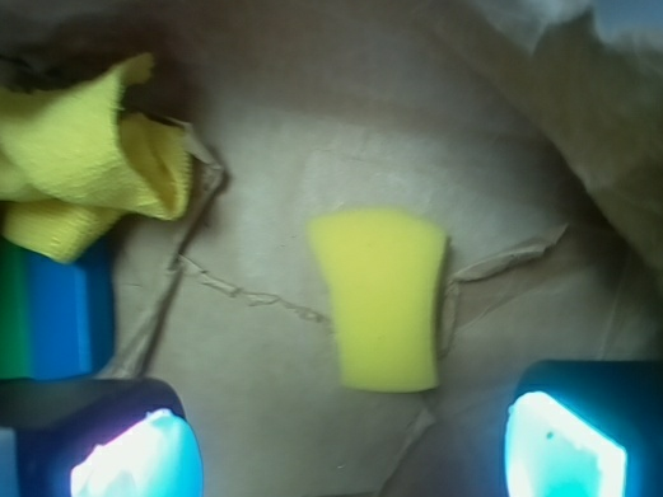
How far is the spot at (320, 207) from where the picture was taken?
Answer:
0.16 m
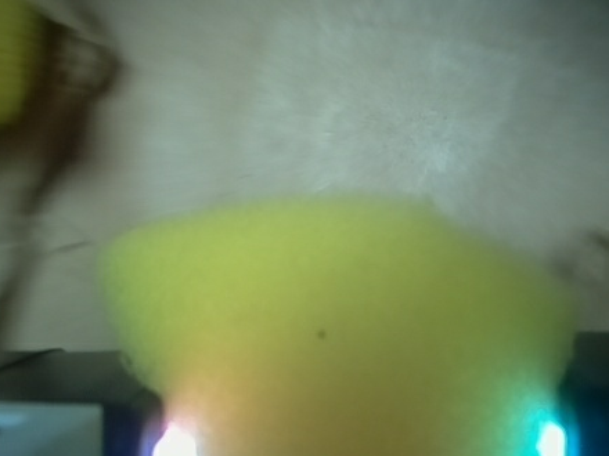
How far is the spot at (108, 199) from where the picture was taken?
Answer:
0.11 m
